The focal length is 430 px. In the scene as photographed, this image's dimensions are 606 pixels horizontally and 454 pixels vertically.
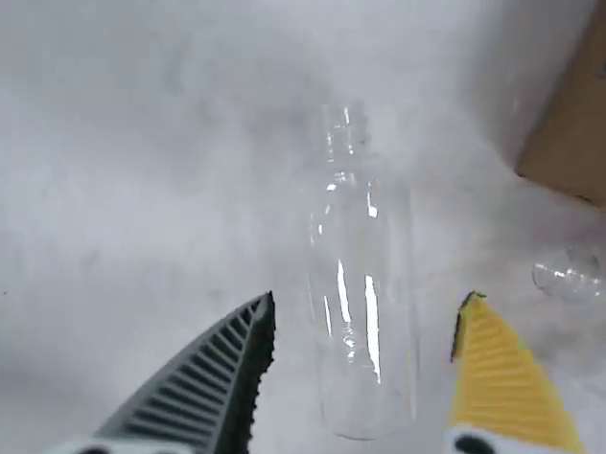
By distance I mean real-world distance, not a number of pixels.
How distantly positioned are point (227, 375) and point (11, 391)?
0.145 m

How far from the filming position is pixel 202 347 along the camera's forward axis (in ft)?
0.331

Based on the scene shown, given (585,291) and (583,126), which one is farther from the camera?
(585,291)

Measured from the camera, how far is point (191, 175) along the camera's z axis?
6.55 inches

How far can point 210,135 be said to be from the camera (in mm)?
163

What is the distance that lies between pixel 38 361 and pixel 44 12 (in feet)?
0.445

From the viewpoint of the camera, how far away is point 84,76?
154 mm

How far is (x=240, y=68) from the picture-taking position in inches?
6.21

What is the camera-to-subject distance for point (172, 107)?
159 millimetres

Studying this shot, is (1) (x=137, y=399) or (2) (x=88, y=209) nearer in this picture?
(1) (x=137, y=399)

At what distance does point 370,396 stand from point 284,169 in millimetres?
114

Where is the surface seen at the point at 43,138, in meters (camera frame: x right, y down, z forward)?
(-0.094, -0.032, 0.158)

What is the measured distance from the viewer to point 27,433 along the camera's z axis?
0.190 meters

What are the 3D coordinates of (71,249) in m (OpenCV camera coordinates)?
(-0.090, 0.009, 0.170)

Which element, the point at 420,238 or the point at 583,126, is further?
the point at 420,238

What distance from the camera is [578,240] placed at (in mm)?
188

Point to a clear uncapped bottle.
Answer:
[365,217]

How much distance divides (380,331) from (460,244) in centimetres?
5.2
